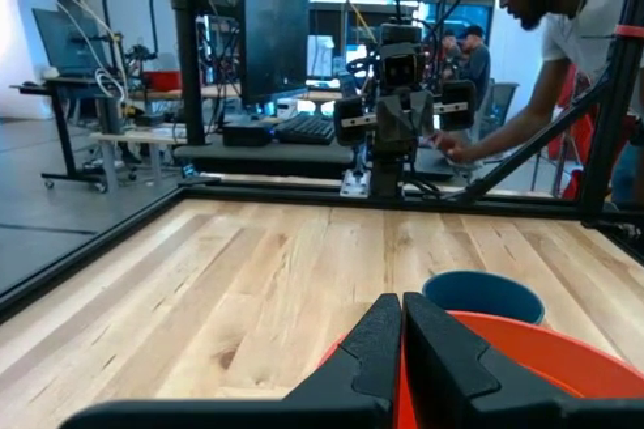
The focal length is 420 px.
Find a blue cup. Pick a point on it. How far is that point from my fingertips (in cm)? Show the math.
Where the fingertips would meet: at (403, 313), depth ≈ 11.0 cm
Blue cup: at (472, 292), depth ≈ 31.5 cm
Forward = object depth - fingertip depth = 31.5 - 11.0 = 20.5 cm
Right of the fingertips ≈ 7.0 cm
Down from the fingertips ≈ 2.0 cm
Straight-line distance = √(forward² + right² + down²) = √(20.5² + 7.0² + 2.0²) = 21.8 cm
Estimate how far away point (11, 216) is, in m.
3.152
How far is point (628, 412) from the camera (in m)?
0.034
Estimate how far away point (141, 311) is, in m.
0.427
